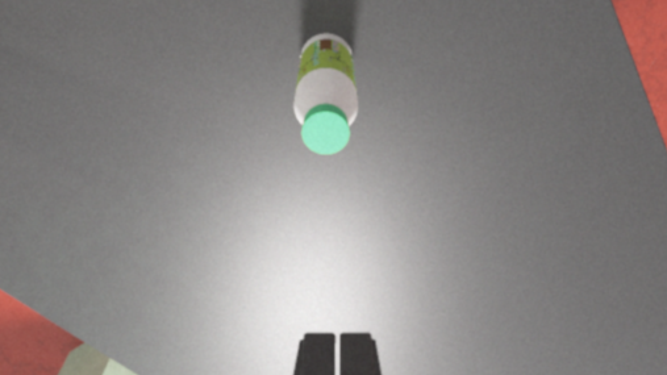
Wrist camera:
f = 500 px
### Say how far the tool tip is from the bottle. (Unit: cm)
23.5 centimetres

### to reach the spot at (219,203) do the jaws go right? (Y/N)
N

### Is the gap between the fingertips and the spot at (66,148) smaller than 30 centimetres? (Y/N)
N

